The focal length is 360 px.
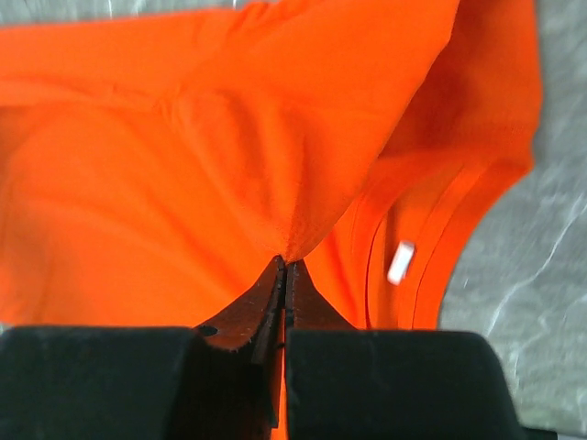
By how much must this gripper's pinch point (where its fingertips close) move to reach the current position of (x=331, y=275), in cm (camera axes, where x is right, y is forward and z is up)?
(2.8, 12.3, -2.5)

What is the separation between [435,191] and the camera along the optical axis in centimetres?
22.5

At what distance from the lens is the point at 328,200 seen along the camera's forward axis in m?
0.167

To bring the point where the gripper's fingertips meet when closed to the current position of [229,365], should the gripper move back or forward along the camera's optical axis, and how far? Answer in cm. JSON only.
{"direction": "back", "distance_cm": 10.3}

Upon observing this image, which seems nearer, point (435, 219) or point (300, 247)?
point (300, 247)

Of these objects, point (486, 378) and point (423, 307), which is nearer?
point (486, 378)

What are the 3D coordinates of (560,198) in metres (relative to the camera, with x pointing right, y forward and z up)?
(0.147, 0.202, 0.011)

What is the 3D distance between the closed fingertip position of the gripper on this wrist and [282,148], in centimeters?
7.8

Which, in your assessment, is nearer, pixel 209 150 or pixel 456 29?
pixel 456 29

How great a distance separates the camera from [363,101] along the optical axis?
194mm

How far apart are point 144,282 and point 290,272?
28.9 centimetres

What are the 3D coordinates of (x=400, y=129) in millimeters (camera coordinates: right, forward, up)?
(59, 215, 53)

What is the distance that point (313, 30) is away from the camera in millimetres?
206

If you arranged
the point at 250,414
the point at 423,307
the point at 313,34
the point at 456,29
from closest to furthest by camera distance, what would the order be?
the point at 250,414 → the point at 456,29 → the point at 313,34 → the point at 423,307

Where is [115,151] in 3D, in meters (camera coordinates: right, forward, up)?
(-0.161, 0.310, 0.058)

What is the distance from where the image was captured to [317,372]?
0.103ft

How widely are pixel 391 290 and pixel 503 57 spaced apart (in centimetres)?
15.8

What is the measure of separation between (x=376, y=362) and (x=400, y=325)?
0.251 metres

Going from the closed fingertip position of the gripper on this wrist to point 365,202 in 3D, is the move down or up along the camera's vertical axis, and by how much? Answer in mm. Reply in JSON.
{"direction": "up", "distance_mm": 29}

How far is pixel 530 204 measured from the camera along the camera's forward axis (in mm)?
209

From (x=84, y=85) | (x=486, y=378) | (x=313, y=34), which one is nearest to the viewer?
(x=486, y=378)

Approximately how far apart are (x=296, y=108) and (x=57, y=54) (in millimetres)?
218

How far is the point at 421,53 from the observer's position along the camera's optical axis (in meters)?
0.178

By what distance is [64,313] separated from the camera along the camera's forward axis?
1.438ft

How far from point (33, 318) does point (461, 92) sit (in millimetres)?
554

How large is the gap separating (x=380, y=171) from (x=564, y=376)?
0.607 ft

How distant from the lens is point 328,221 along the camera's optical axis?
0.533 feet
